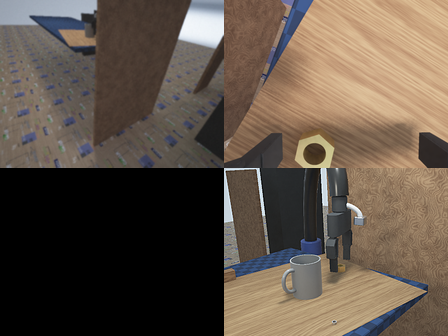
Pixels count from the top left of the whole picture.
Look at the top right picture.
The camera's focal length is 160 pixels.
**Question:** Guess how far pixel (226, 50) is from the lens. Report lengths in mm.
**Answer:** 455 mm

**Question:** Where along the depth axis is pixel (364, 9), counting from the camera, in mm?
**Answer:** 150 mm

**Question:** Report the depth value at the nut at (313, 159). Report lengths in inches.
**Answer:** 5.9 in

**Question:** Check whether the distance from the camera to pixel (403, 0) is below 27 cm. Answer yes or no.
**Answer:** Yes

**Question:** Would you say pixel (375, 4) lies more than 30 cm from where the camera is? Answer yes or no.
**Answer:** No

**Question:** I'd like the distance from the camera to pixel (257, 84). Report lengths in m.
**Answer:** 0.737 m

